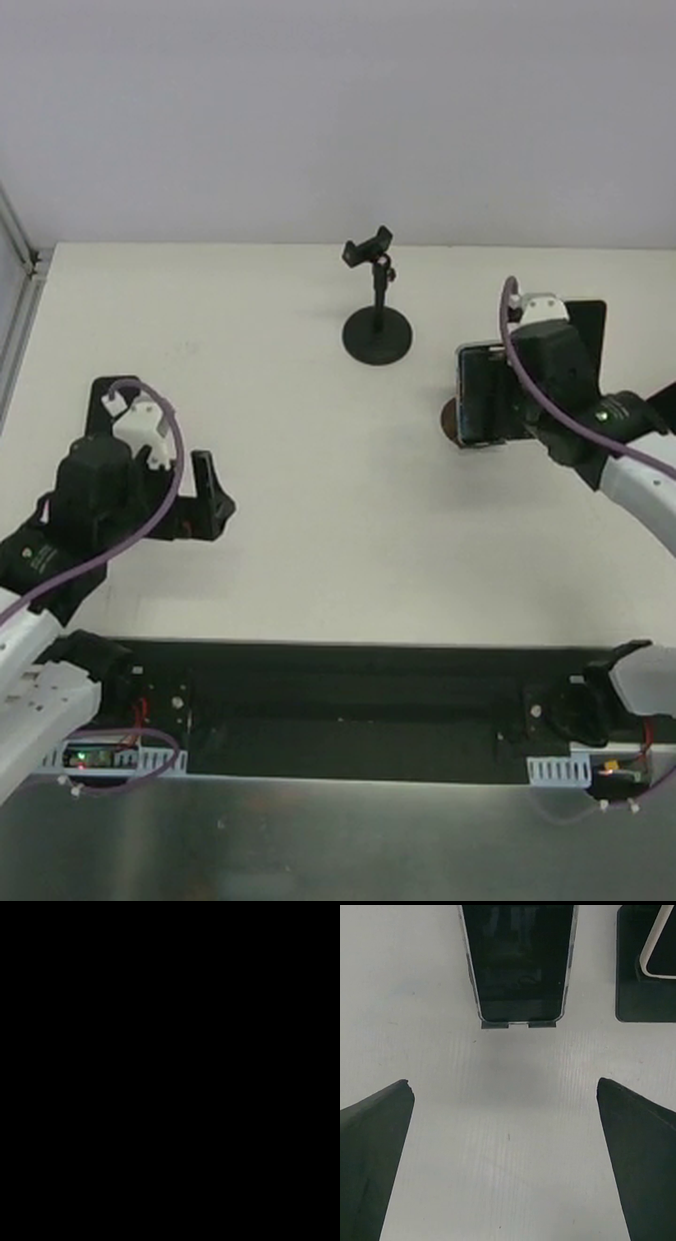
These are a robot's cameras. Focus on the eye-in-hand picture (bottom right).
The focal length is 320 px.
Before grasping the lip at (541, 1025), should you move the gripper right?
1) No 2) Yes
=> 2) Yes
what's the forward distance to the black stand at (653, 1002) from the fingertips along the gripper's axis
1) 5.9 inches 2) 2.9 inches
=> 1) 5.9 inches
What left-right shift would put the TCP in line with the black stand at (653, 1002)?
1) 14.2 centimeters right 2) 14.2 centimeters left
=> 1) 14.2 centimeters right
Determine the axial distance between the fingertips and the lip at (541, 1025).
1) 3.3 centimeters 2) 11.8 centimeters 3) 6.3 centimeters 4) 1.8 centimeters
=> 2) 11.8 centimeters
